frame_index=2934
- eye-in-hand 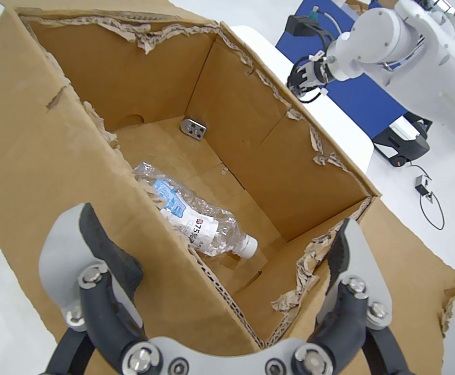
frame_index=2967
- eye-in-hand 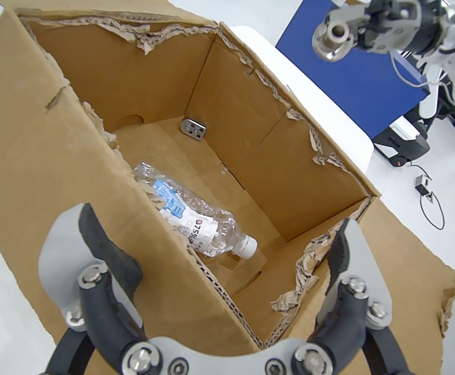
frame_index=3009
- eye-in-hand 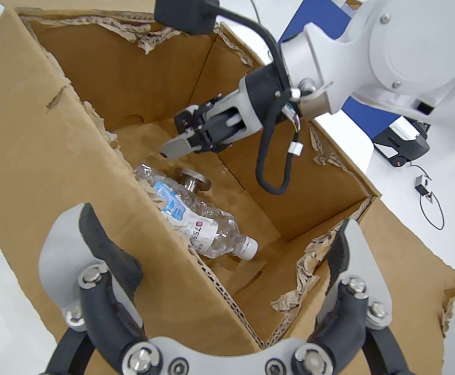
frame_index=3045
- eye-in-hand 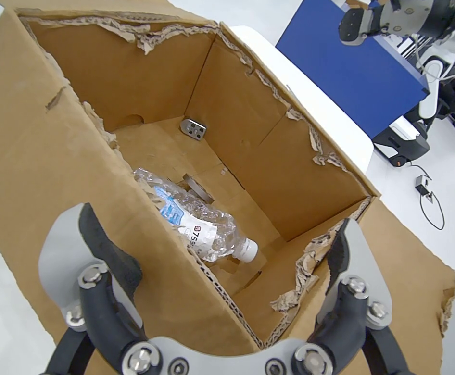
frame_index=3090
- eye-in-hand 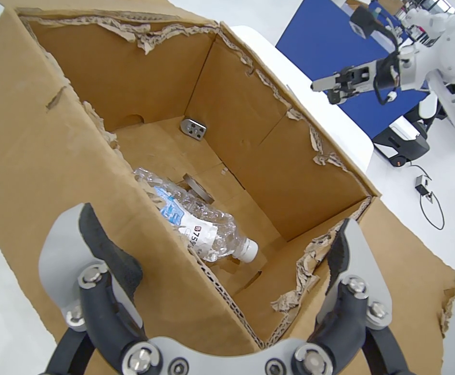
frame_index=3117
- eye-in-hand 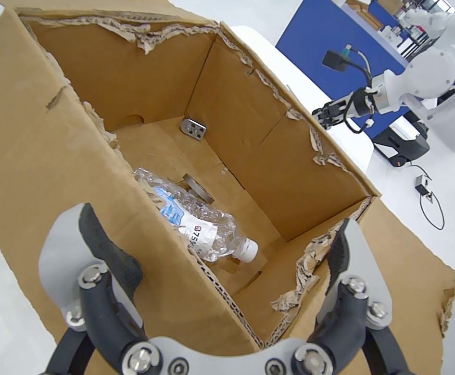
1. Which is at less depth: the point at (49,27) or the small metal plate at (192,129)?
point at (49,27)
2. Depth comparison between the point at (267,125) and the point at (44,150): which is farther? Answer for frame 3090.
point at (267,125)
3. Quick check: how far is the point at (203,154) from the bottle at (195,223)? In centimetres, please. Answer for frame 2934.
16.7
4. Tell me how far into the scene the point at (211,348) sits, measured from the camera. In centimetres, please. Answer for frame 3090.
11.9
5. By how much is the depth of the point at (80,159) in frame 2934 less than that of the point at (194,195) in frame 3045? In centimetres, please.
18.6
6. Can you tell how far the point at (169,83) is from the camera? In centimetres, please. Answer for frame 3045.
34.6
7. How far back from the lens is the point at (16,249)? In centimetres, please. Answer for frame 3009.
15.1
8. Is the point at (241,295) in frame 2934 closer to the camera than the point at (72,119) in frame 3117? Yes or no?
No.
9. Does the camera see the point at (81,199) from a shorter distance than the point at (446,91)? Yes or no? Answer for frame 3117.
Yes.
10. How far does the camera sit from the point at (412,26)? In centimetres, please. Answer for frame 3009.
15.2
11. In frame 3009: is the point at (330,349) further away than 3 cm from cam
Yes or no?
Yes.
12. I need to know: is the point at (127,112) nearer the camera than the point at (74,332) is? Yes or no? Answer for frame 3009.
No.
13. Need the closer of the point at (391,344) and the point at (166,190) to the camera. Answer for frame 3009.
point at (391,344)
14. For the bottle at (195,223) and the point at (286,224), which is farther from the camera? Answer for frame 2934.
point at (286,224)
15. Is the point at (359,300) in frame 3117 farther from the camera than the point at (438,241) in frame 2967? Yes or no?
No.
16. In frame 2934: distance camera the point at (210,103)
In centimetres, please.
38.2
